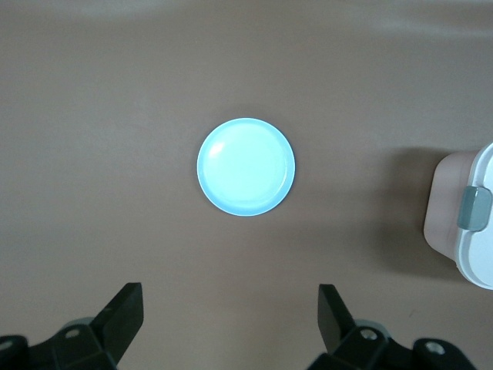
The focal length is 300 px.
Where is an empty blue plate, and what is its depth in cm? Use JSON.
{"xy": [245, 166], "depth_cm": 58.0}
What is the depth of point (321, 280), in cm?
60.6
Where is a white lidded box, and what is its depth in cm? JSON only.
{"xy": [471, 232], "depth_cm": 44.0}
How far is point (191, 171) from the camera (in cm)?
58.6
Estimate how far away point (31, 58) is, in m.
0.56
